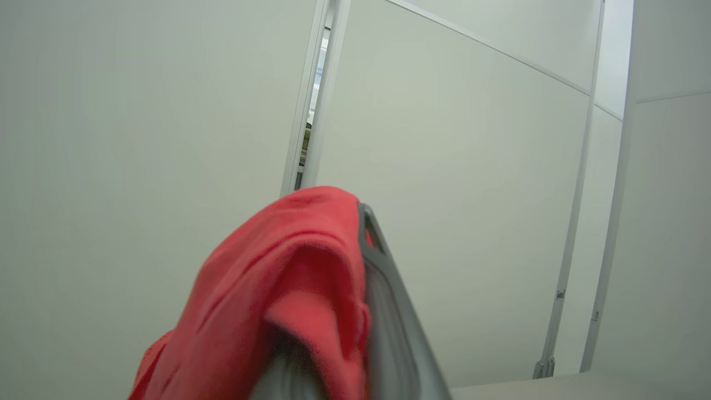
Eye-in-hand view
### Say whether point (205,158) is located less than 0.9 m from the camera that shot this.
Yep.

### Say whether point (148,289) is located less than 0.4 m from the camera that shot this.
Nope.

### Say whether point (321,165) is located less than 0.3 m from the camera that shot this.
Nope.

### Say whether point (630,180) is located less than 2 m from the camera that shot this.
Yep.

### Say whether point (420,151) is located less than 2 m from the camera that shot this.
Yep.

